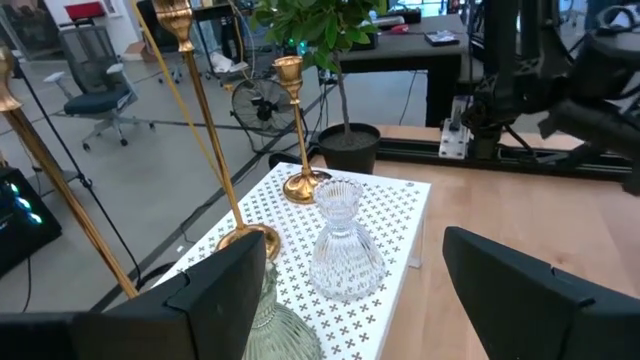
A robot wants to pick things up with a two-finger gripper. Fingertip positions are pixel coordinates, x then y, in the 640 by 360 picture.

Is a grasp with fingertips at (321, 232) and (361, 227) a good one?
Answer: No

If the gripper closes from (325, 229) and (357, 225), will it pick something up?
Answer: No

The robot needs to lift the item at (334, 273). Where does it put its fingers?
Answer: [[304, 231], [378, 225]]

